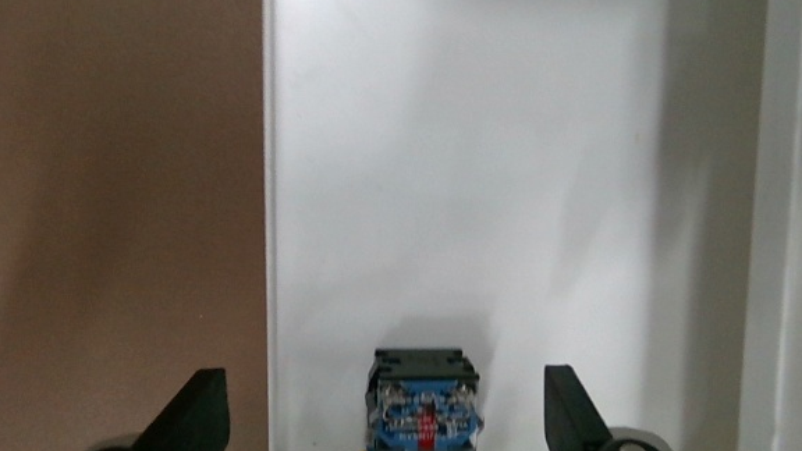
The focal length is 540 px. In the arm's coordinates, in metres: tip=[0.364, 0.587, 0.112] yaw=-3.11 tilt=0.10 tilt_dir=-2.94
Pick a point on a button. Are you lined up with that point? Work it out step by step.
Button: pixel (421, 418)
Spot straight below the gripper: (380, 327)
Error right in the picture ≈ 0.012 m
Error up in the picture ≈ -0.023 m
Picture right, in the arm's axes = (cos(yaw), sin(yaw)) = (cos(-3.11), sin(-3.11)) = (-1.000, -0.032)
Picture up, in the arm's axes = (-sin(yaw), cos(yaw)) = (0.032, -1.000)
Move = error right × picture right + error up × picture up = 0.012 × (-1.000, -0.032) + (-0.023) × (0.032, -1.000) = (-0.013, 0.023) m
Goal = tip + move = (0.364, 0.587) + (-0.013, 0.023) = (0.351, 0.610) m
Length of the move = √((-0.013)² + 0.023²) = 0.026 m
Lined up (within 0.02 m)? 0.026 ≥ 0.02, so no
